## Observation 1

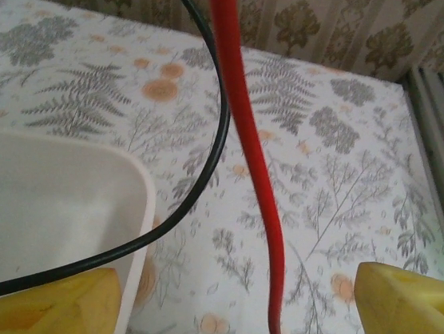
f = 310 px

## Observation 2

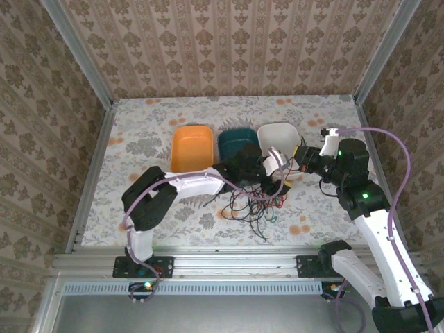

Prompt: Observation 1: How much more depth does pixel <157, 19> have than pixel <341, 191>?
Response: From the camera, pixel <157, 19> is more distant than pixel <341, 191> by 20.5 cm.

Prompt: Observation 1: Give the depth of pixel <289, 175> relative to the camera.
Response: The depth of pixel <289, 175> is 30.0 cm.

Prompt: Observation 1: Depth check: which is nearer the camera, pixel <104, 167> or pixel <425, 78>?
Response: When pixel <104, 167> and pixel <425, 78> are compared by distance to the camera, the closer is pixel <104, 167>.

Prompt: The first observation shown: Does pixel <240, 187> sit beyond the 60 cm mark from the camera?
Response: no

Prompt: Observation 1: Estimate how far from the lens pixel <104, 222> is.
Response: The scene depth at pixel <104, 222> is 24.4 cm.

